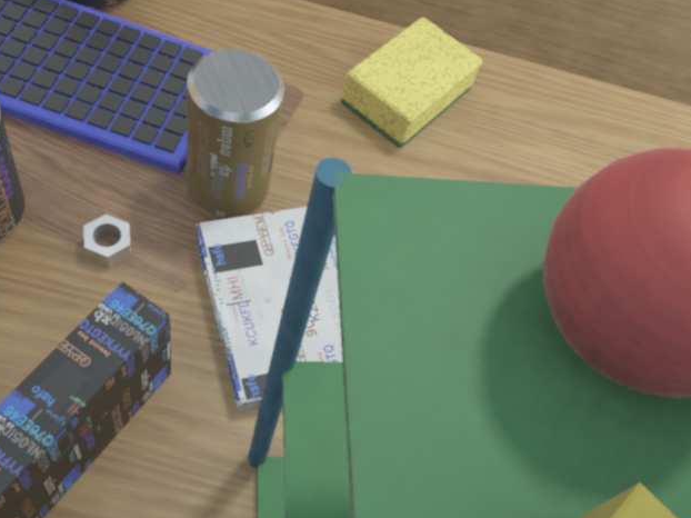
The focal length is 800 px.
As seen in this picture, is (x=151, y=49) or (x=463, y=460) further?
(x=151, y=49)

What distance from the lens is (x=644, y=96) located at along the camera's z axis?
2.600ft

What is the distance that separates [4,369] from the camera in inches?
21.25

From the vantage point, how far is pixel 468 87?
0.74 meters

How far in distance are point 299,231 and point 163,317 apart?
0.537 ft

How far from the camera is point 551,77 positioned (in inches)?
30.82

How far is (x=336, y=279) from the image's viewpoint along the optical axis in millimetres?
599

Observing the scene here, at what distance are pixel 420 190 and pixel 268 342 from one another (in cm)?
31.1

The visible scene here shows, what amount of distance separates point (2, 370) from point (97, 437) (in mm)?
95

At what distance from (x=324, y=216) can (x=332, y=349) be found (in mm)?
297

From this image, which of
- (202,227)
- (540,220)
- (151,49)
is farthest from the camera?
(151,49)

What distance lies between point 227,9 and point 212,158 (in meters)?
0.24

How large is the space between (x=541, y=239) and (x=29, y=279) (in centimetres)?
42.4

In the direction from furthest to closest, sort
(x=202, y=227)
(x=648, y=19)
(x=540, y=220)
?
1. (x=648, y=19)
2. (x=202, y=227)
3. (x=540, y=220)

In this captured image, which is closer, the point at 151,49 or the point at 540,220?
the point at 540,220

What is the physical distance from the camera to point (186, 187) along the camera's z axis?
0.64m

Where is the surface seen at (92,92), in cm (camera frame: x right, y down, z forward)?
(-20.6, -13.5, 65.2)

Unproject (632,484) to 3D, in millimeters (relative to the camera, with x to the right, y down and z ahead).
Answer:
(83, 65, 231)

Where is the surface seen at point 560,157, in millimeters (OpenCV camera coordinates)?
(196, -92, 730)

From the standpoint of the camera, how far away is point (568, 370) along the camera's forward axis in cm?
24.7

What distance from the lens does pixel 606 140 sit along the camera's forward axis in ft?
2.46

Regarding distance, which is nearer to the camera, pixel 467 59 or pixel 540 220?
pixel 540 220

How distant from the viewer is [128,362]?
466mm
